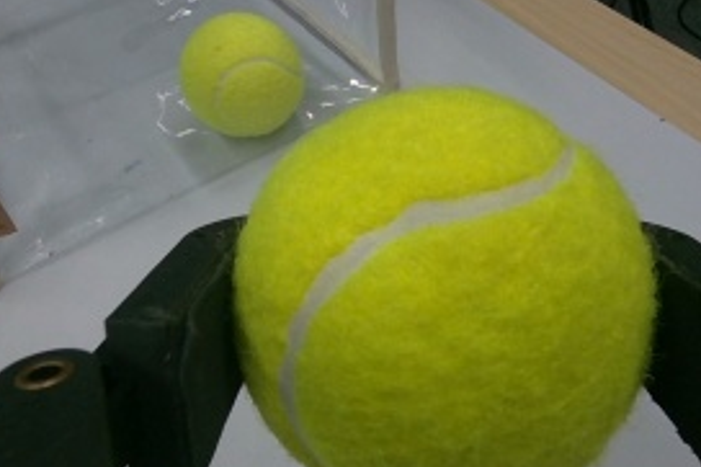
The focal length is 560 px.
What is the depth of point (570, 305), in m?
0.07
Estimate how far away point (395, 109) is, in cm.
7.8
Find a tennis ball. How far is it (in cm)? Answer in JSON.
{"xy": [444, 285], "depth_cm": 6.5}
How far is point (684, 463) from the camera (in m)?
0.22
